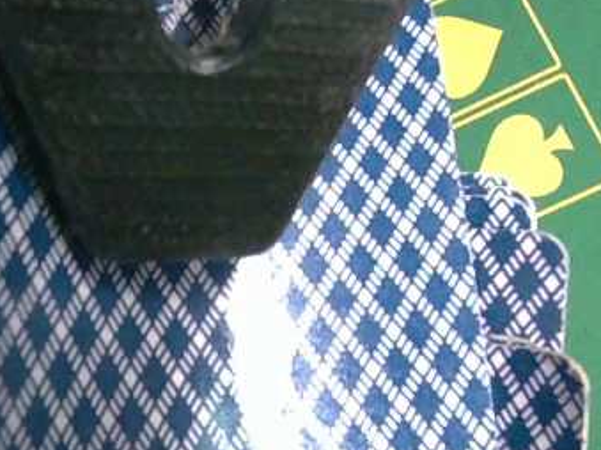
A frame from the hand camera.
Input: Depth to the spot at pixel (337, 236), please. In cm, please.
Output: 6.6 cm.
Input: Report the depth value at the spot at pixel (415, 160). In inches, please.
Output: 2.8 in.
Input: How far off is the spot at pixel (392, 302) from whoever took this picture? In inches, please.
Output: 2.6 in.
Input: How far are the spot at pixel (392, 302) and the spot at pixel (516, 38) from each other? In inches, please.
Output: 8.7 in.
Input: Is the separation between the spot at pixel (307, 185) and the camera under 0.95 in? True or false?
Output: False.
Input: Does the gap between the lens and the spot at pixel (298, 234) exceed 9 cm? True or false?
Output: False.
